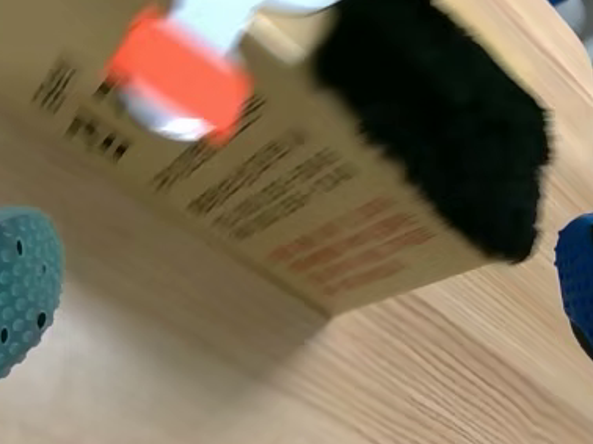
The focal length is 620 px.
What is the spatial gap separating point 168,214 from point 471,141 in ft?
0.40

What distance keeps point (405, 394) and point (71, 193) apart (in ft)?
0.56

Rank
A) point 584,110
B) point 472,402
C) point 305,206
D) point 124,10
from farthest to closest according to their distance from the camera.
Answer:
point 584,110
point 472,402
point 305,206
point 124,10

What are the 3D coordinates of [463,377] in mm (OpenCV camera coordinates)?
(88, 82, 316)

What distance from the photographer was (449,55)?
0.626 ft

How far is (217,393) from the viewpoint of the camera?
23.5 cm

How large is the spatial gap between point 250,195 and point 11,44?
86 millimetres

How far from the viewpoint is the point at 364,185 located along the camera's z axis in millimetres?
191

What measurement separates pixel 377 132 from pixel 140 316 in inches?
4.46

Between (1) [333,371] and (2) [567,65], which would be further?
(2) [567,65]

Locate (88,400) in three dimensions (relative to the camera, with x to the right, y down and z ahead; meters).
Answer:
(-0.067, 0.058, 0.208)

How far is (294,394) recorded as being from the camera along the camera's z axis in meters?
0.25

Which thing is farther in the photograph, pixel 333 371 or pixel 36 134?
pixel 333 371

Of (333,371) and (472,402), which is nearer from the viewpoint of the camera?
(333,371)

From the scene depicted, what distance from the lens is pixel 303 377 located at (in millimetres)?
260

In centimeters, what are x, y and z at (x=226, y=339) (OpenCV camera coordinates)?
(-2.7, 4.6, 24.5)

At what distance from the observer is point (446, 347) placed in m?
0.32

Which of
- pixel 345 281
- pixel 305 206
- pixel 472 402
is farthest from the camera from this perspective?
pixel 472 402

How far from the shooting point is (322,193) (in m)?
0.20

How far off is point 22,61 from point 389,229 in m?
0.13

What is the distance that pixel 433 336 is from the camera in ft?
1.02

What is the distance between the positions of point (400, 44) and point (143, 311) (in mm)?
130

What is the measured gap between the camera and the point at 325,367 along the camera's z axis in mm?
268
